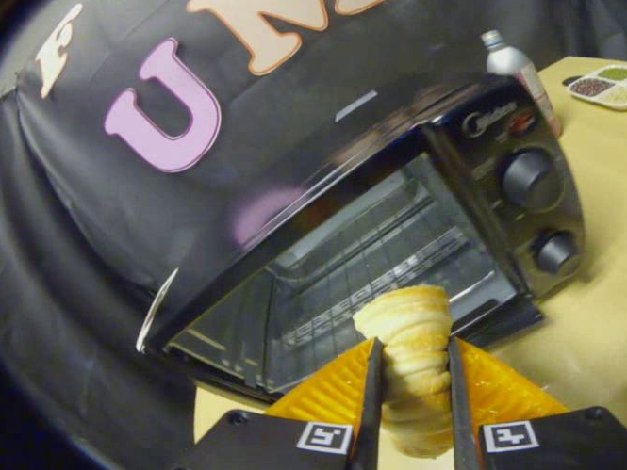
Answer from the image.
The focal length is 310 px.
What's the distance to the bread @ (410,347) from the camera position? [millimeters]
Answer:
123 millimeters
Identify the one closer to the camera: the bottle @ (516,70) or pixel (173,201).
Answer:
the bottle @ (516,70)
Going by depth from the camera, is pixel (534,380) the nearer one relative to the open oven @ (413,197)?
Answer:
yes
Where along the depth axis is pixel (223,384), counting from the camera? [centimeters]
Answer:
23.8 centimeters
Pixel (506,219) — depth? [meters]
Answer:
0.142 meters
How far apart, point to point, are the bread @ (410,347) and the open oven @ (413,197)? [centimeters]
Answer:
27.0 centimeters
